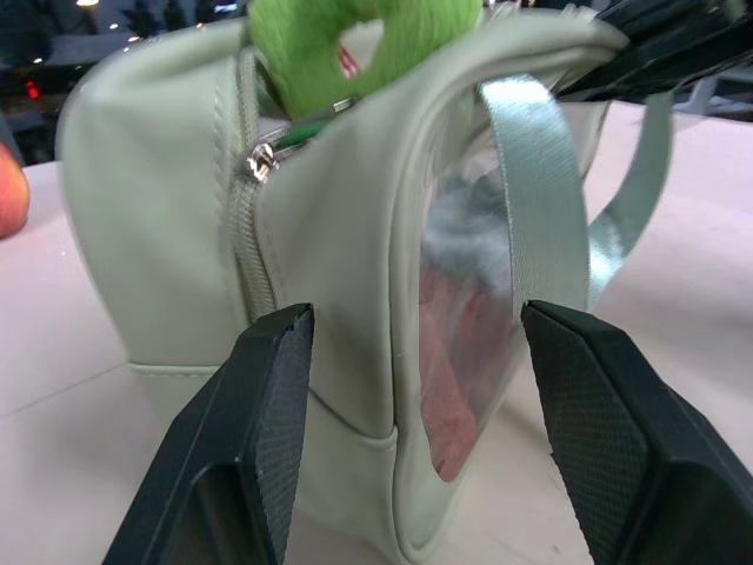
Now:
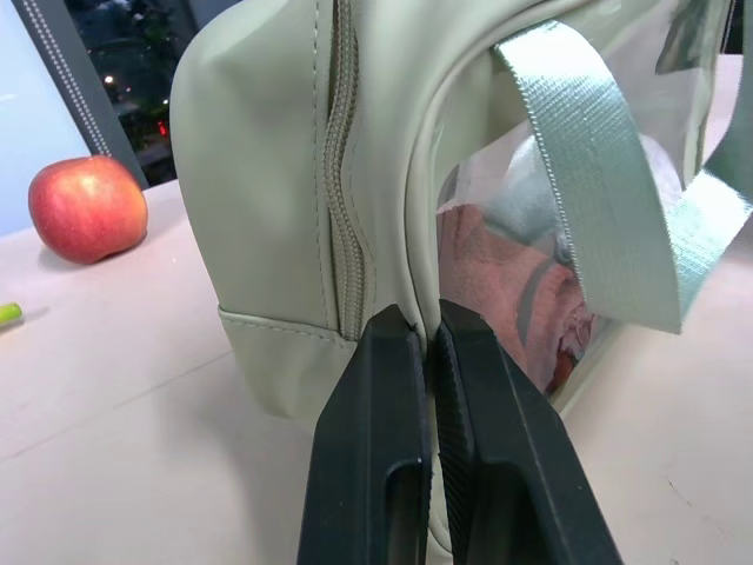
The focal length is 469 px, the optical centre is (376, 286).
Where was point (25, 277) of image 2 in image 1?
out of view
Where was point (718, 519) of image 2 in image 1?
hidden
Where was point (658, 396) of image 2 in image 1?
hidden
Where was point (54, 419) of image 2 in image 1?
out of view
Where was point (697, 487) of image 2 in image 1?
hidden
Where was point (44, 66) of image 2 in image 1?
out of view
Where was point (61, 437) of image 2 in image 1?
out of view
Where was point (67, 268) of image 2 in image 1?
out of view
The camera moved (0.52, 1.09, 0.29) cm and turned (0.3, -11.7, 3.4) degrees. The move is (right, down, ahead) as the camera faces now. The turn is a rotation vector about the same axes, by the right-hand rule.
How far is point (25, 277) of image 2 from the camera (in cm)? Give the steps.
In image 1: out of view, so can't triangulate
Depth ≈ 38.8 cm
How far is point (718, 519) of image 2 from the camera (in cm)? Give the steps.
In image 1: hidden, so can't triangulate
Depth ≈ 13.7 cm
